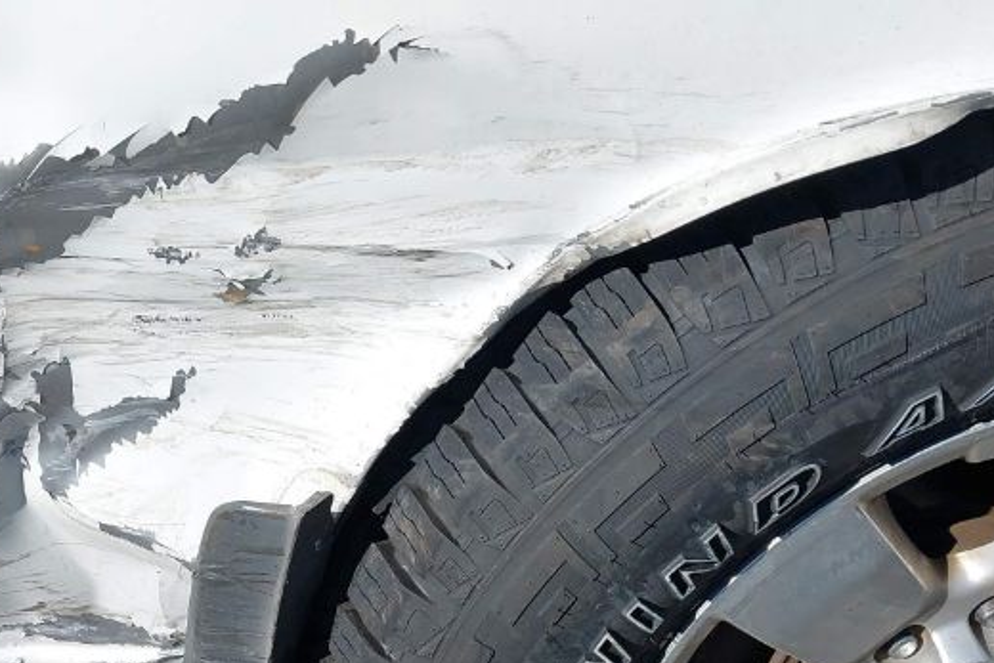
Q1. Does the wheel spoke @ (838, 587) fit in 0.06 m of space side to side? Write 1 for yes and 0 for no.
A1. 0

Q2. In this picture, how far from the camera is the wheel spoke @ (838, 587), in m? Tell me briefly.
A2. The depth is 1.28 m.

